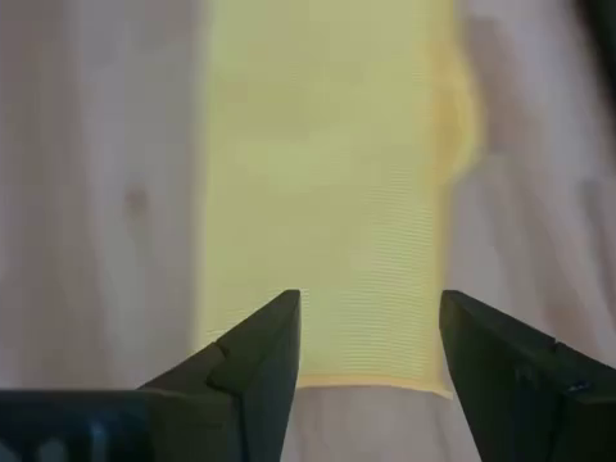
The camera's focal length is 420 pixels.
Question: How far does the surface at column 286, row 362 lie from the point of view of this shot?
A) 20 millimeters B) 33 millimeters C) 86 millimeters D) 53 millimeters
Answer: C) 86 millimeters

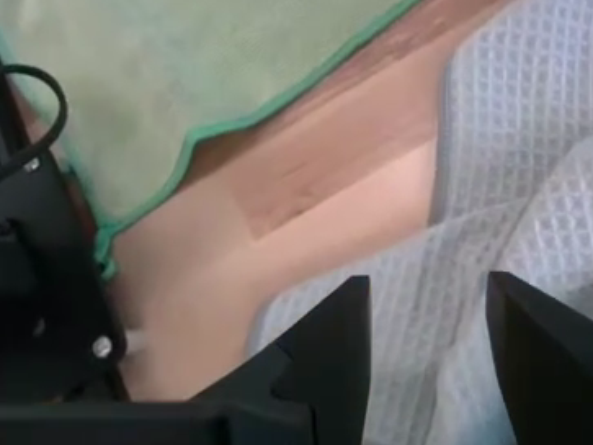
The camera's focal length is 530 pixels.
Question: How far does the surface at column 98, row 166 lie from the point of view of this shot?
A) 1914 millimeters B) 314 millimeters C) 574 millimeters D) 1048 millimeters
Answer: B) 314 millimeters

